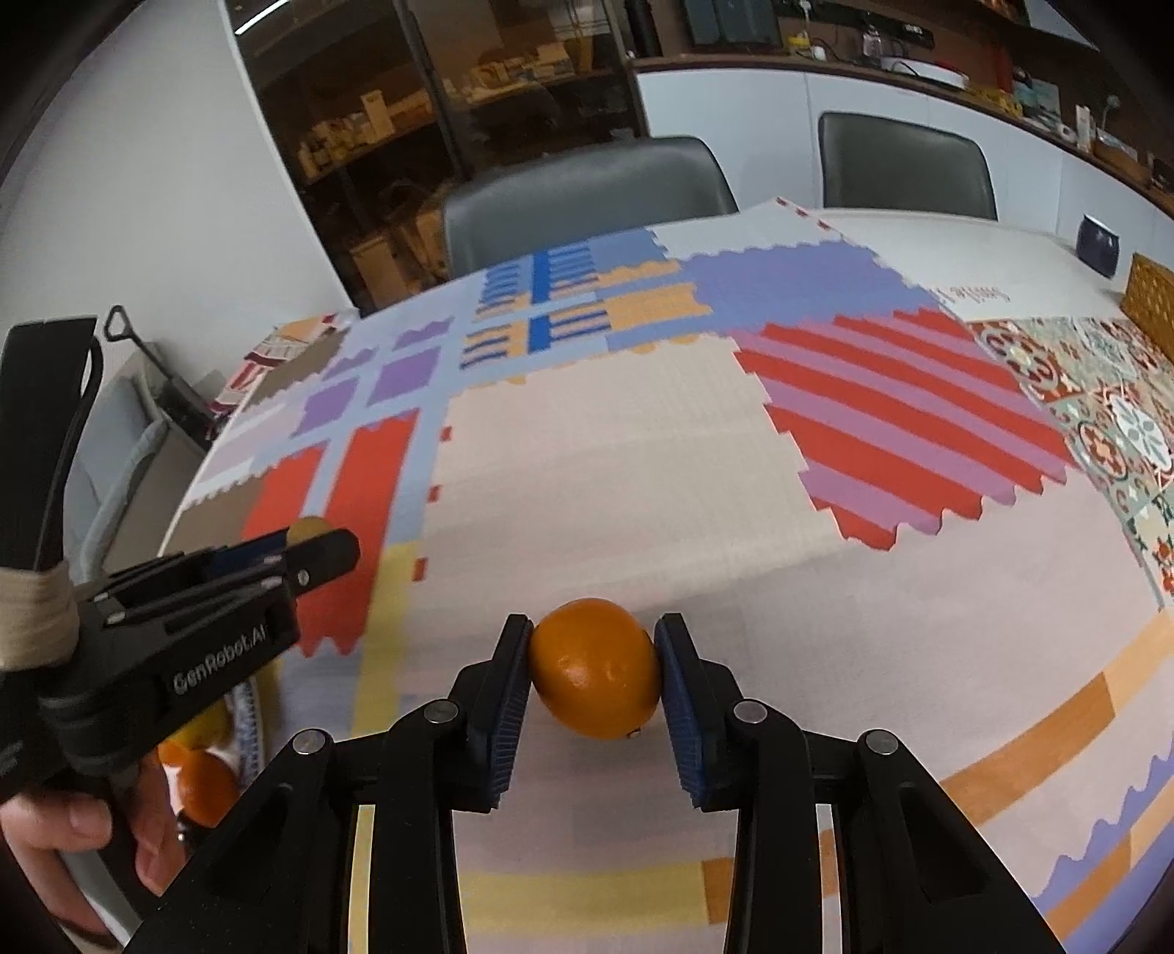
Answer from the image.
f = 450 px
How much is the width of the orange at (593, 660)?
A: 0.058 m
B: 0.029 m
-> B
